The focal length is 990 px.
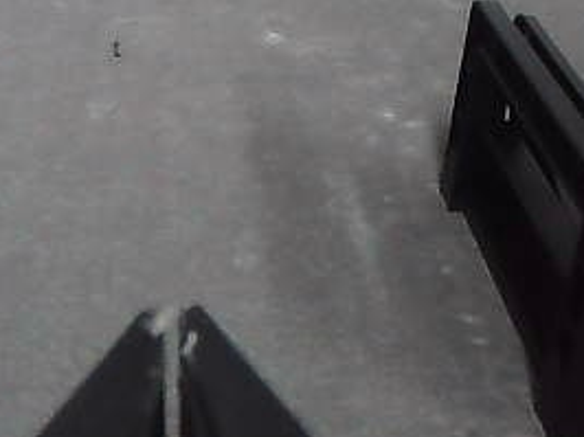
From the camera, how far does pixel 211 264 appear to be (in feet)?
1.120

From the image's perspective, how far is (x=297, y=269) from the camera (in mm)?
342

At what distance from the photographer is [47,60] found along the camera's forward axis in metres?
0.452

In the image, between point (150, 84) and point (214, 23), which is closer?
point (150, 84)

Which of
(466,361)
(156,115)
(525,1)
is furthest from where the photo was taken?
(525,1)

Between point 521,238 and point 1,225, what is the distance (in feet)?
0.576

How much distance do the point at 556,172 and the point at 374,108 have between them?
16.5cm

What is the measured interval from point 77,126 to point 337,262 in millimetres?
130

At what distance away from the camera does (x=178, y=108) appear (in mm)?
423

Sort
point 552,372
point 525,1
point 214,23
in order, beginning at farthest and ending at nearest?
1. point 525,1
2. point 214,23
3. point 552,372

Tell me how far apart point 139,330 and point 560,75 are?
205mm

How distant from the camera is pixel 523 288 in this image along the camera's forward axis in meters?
0.320

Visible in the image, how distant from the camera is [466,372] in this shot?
1.018 feet

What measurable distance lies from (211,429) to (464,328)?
23.9 centimetres

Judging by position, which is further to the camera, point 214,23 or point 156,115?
point 214,23

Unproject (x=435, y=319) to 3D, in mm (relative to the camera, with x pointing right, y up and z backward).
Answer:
(45, -31, -328)

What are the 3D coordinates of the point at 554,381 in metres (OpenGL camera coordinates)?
(0.070, -0.043, -0.287)

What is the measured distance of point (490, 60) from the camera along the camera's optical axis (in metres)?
0.318

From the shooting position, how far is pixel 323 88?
44.5 centimetres

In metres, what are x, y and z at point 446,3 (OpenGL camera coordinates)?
(0.081, 0.112, -0.524)

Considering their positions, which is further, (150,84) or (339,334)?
(150,84)

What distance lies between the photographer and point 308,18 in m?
0.501

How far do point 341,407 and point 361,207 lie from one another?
9.8 centimetres
